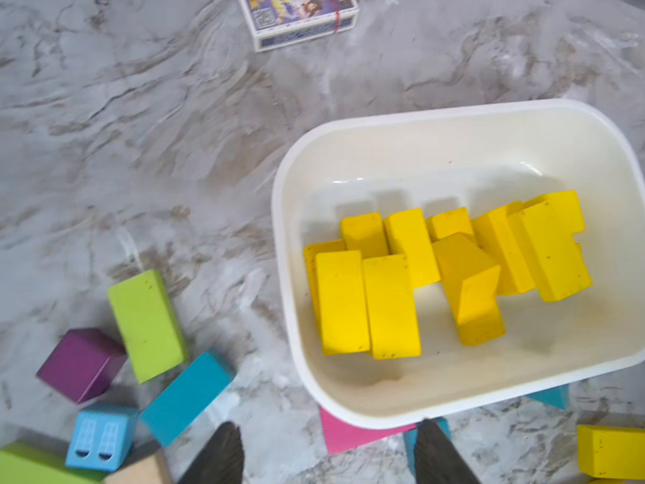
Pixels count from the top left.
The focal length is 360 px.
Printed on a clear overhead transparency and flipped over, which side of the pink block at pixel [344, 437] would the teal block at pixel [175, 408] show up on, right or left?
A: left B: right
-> B
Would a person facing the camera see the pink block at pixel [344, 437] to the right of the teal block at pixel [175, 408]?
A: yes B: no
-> B
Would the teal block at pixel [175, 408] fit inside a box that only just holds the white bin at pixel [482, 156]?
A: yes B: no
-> A
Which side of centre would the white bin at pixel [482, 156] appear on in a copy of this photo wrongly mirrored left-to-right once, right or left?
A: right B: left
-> B
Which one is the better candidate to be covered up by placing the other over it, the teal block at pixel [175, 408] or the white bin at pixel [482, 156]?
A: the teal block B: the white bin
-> A
